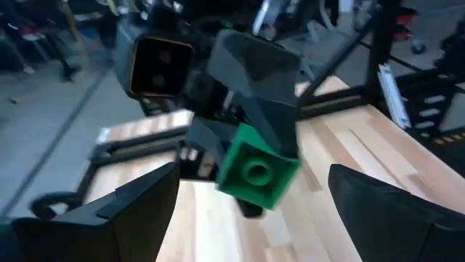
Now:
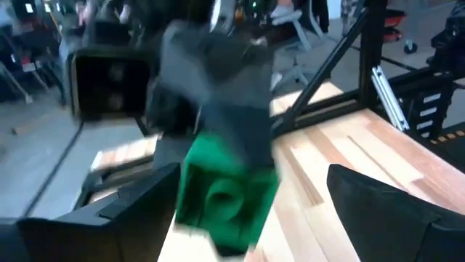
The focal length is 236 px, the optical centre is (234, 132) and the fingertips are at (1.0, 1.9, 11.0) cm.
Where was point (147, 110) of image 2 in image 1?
[184, 93]
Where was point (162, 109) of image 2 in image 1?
[200, 94]
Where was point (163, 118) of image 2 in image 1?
[196, 103]
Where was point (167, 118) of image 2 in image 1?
[200, 103]
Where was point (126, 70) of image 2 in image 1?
[172, 53]
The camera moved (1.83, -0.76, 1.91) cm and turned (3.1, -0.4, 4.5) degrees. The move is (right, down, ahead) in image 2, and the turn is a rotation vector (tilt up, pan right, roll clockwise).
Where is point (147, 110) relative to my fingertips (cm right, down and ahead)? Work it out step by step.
Match in image 1: (184, 93)
Lens distortion: small
Corrected for the turn = (184, 93) rotated by (-3.1, 0.4, -4.5) degrees = (184, 110)
Parallax in x = 184 - 147 = 37 px
Pixels from centre = 184 - 234 = -50 px
Depth = (focal length × move right - pixels from centre × move ahead) / parallax = (236 × 1.83 - (-50) × 1.91) / 37 = (431.88 - (-95.5)) / 37 = 527.38 / 37 = 14.3 cm
Right of the camera = (x - centre x) × depth / focal length = (147 - 234) × 14.3 / 236 = -5.3 cm
Down from the camera = (y - centre y) × depth / focal length = (110 - 132) × 14.3 / 236 = -1.3 cm
Offset = (right, down, depth) - fingertips = (-5.3, -1.3, 14.3) - (1.0, 1.9, 11.0) = (-6.3, -3.2, 3.3) cm
Between the fingers? no
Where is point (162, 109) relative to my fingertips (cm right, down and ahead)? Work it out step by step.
Match in image 1: (200, 94)
Lens distortion: small
Corrected for the turn = (200, 94) rotated by (-3.1, 0.4, -4.5) degrees = (200, 110)
Parallax in x = 200 - 162 = 38 px
Pixels from centre = 200 - 234 = -34 px
Depth = (focal length × move right - pixels from centre × move ahead) / parallax = (236 × 1.83 - (-34) × 1.91) / 38 = (431.88 - (-64.94)) / 38 = 496.82 / 38 = 13.1 cm
Right of the camera = (x - centre x) × depth / focal length = (162 - 234) × 13.1 / 236 = -4.0 cm
Down from the camera = (y - centre y) × depth / focal length = (109 - 132) × 13.1 / 236 = -1.3 cm
Offset = (right, down, depth) - fingertips = (-4.0, -1.3, 13.1) - (1.0, 1.9, 11.0) = (-5.0, -3.2, 2.1) cm
Between the fingers? no
